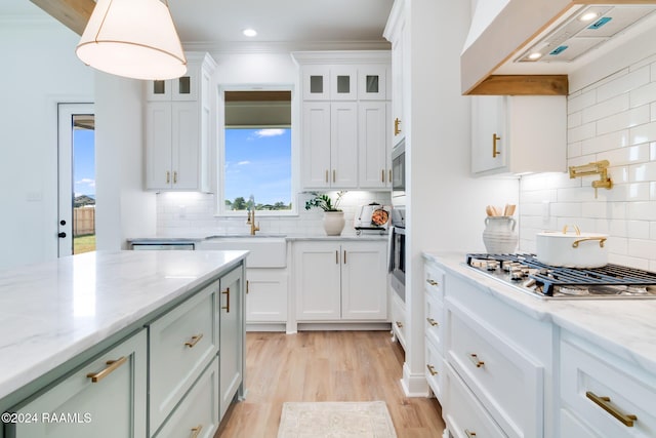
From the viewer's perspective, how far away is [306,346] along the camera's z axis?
3117mm

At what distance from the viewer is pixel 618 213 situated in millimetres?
1474

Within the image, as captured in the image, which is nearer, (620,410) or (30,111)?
(620,410)

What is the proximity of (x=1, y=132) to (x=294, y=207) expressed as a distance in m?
3.31

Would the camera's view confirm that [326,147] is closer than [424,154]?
No

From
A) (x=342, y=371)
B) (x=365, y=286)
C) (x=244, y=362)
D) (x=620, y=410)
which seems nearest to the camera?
(x=620, y=410)

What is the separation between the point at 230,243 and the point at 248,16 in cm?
222

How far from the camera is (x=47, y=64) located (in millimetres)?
3914

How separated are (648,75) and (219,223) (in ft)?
12.2

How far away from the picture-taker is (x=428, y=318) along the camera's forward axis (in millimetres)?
2158

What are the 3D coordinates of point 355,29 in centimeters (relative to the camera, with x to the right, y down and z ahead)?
(28, -198, 368)

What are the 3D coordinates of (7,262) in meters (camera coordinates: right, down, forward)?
(-3.57, 0.48, 3.93)

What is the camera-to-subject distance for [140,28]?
4.86ft

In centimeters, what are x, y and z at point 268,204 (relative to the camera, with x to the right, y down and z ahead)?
(-71, -17, 417)

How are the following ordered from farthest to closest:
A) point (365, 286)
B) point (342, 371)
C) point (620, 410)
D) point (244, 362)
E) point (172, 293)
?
point (365, 286) → point (342, 371) → point (244, 362) → point (172, 293) → point (620, 410)

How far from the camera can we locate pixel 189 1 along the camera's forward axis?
321 centimetres

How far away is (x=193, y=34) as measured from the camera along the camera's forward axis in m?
3.80

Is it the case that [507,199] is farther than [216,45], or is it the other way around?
[216,45]

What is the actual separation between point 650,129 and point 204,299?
188cm

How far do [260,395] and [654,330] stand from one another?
2087mm

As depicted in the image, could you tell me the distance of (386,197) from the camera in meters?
3.96

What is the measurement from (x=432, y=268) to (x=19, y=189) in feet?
14.6

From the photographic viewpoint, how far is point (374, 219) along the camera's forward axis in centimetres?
365
